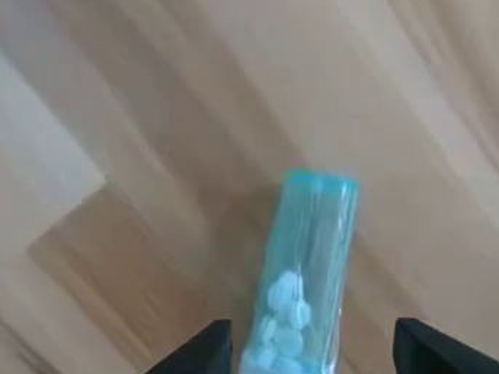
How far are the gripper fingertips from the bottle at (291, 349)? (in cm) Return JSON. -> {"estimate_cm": 3.5}
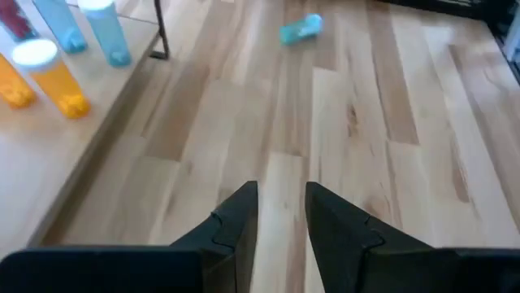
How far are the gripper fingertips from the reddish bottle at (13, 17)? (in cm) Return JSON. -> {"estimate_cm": 30.8}
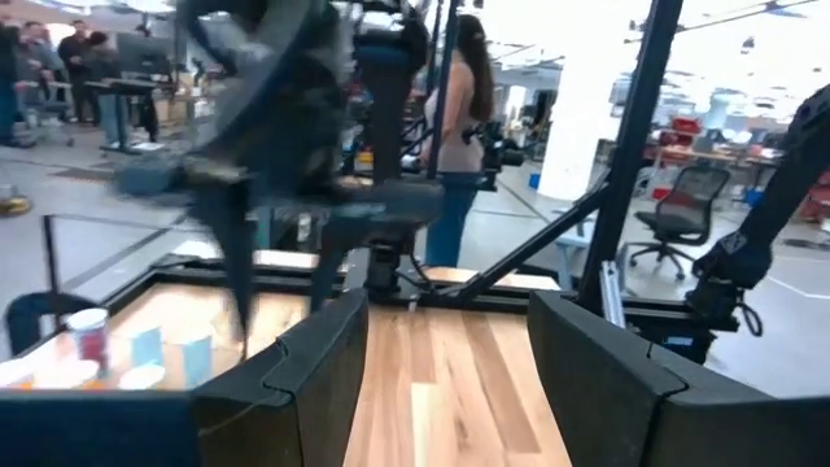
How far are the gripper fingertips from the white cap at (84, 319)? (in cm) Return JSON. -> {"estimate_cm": 40.9}
